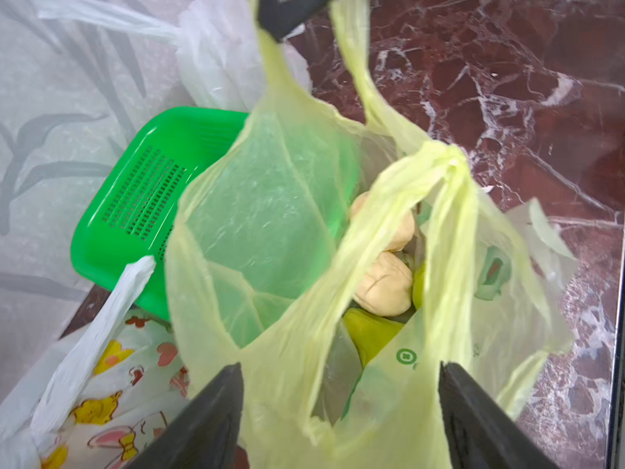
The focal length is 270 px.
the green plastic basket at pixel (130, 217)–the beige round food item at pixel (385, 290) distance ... 0.417 m
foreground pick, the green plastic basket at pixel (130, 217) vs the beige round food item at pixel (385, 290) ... The beige round food item
